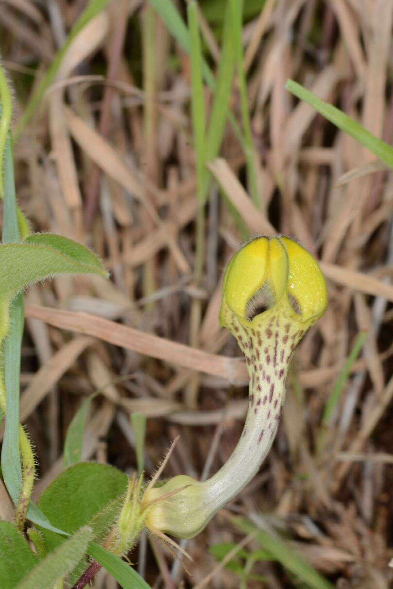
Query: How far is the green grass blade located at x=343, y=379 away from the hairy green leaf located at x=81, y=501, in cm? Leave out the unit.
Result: 4.6
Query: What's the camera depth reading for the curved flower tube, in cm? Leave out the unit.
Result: 10.5
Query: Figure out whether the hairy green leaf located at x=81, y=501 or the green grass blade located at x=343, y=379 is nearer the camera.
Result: hairy green leaf
